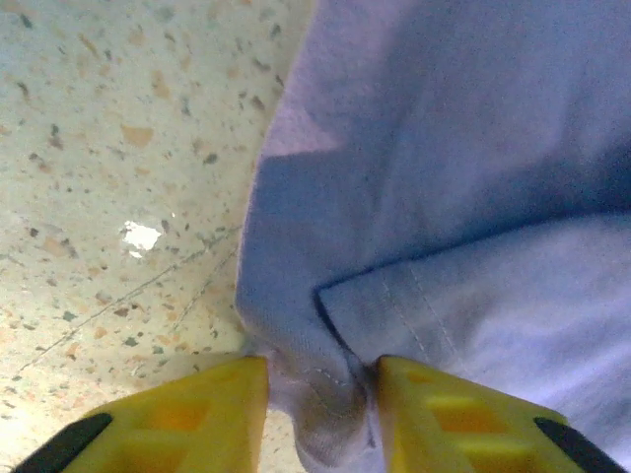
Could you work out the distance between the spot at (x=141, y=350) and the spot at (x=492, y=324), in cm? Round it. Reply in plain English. distance from the spot at (x=141, y=350) to the spot at (x=492, y=324) is roughly 8cm
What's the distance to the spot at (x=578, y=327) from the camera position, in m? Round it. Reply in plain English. Measured from the camera, the spot at (x=578, y=327) is 0.09m away.
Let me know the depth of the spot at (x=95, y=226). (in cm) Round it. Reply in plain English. The spot at (x=95, y=226) sits 8cm from the camera.
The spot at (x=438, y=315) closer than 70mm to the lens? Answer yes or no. no
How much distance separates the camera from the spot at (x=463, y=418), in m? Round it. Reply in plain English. The spot at (x=463, y=418) has a depth from the camera of 0.07m.
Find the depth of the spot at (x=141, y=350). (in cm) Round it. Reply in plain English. The depth of the spot at (x=141, y=350) is 9cm.
